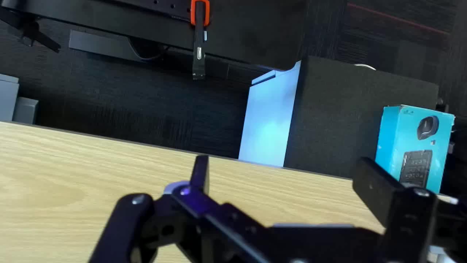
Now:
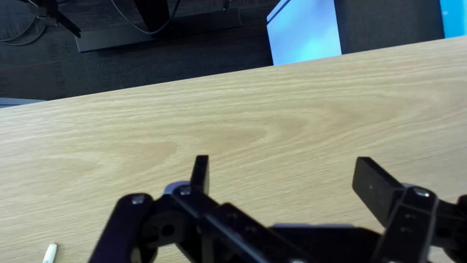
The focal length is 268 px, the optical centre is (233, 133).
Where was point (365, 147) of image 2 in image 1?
hidden
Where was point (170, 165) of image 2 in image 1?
[69, 210]
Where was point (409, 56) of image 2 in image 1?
[314, 185]
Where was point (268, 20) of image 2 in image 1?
[253, 83]
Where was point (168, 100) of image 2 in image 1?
[90, 154]
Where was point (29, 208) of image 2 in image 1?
out of view
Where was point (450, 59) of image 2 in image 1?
[348, 198]
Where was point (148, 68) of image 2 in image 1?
[129, 83]
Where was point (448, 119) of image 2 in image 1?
hidden
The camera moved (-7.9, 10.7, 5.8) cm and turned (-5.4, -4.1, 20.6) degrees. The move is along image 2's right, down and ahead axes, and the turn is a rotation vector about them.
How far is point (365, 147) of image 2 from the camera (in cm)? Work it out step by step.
Same point in image 1: hidden, so can't triangulate
Depth by eye ≈ 42.6 cm
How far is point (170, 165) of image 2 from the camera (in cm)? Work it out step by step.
Same point in image 1: (69, 210)
Lens distortion: small
With the camera's turn undone = (69, 210) rotated by (5.4, 4.1, -20.6) degrees = (129, 227)
Disparity in y = 227 - 165 = 62 px
Pixels from centre = 227 - 133 = 94 px
Depth = (focal length × move down - pixels from centre × move ahead) / disparity = (268 × 10.7 - 94 × 5.8) / 62 = (2867.6 - 545.2) / 62 = 2322.4 / 62 = 37.5 cm
